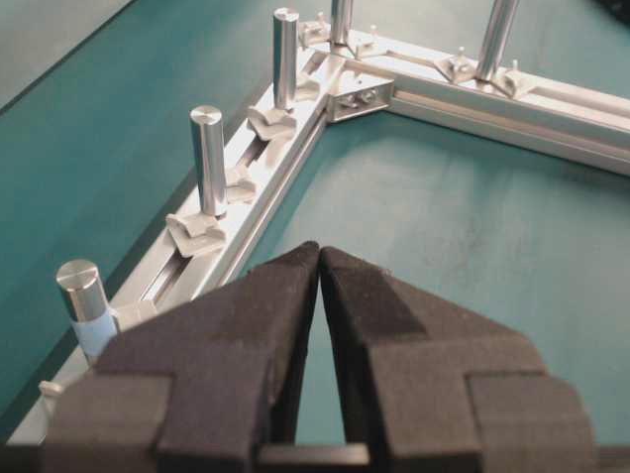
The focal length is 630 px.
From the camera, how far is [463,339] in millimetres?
84

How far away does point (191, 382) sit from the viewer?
75mm

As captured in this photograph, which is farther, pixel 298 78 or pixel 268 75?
pixel 268 75

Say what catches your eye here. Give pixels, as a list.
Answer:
- pale-blue band [94, 334]

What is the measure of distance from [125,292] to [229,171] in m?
0.072

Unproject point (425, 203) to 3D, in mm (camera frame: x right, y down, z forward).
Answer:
(56, -17, 322)

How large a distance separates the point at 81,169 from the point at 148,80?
3.18 inches

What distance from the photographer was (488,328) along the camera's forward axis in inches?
3.44

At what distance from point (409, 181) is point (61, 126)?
0.191 metres

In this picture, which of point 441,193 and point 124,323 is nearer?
point 124,323

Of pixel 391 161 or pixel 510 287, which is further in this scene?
pixel 391 161

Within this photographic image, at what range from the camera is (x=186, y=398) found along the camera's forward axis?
0.238 ft

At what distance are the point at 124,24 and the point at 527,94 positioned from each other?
0.847 ft

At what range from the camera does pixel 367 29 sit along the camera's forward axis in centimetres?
42.8

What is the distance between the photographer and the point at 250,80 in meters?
0.380

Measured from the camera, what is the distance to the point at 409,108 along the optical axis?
0.357 metres

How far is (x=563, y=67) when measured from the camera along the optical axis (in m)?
0.412

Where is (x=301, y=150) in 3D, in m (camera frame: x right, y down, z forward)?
(-0.007, -0.044, 0.325)
